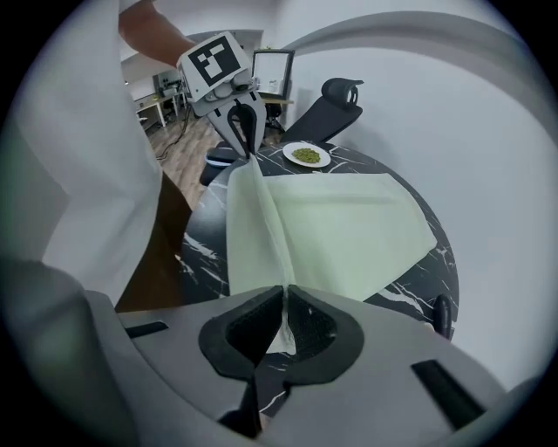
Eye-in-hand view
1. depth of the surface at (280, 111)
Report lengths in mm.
1891 millimeters
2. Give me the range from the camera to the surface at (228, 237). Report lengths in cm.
21.3 centimeters
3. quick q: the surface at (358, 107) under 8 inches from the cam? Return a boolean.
False
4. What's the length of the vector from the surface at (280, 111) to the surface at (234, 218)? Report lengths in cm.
253.5 centimeters
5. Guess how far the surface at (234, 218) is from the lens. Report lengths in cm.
23.3 centimeters
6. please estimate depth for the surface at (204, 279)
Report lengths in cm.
17.1 centimeters
